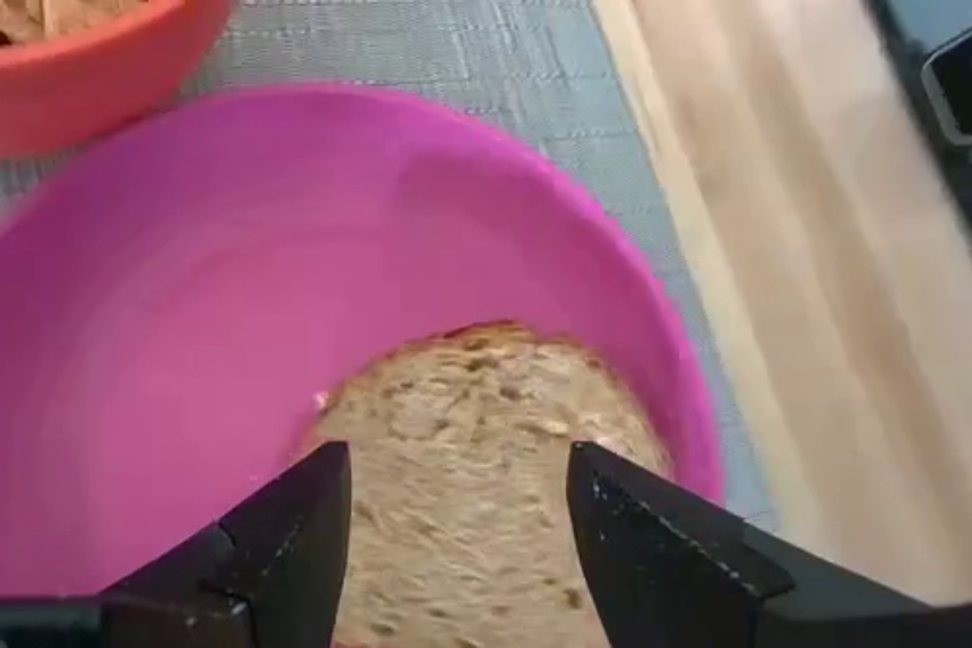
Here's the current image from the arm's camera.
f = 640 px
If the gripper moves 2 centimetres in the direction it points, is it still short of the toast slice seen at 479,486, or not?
Yes

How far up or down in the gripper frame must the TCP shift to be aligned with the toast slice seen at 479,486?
2.7 centimetres down

